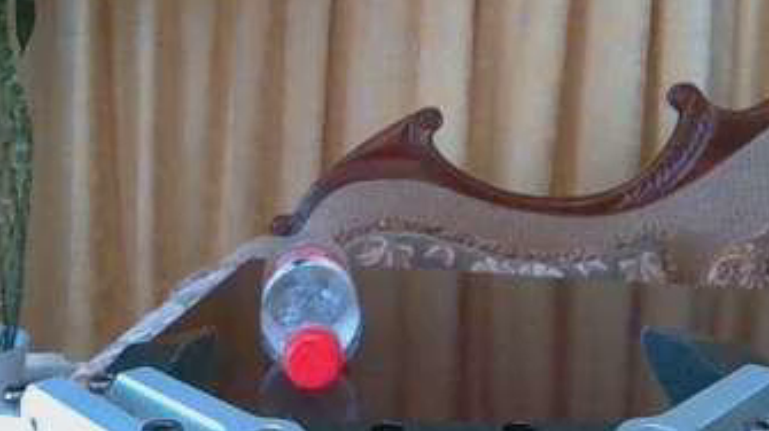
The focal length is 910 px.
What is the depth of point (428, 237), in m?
1.786
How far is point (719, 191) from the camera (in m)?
1.918
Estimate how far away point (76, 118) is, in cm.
258.2
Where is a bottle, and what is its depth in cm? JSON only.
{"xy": [308, 296], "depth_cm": 56.6}
